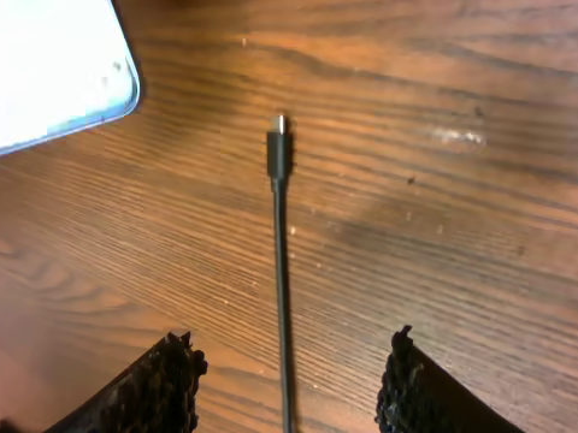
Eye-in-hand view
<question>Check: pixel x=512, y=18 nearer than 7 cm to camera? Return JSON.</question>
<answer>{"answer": false}</answer>
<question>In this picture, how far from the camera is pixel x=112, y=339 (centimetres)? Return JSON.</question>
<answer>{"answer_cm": 27.1}</answer>
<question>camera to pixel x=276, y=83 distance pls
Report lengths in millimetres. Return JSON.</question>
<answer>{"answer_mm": 170}</answer>
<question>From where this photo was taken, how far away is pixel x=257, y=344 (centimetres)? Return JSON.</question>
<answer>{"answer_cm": 20.7}</answer>
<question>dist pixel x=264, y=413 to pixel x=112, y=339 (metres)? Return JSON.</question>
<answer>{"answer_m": 0.124}</answer>
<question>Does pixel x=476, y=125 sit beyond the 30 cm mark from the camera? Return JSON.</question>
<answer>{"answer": false}</answer>
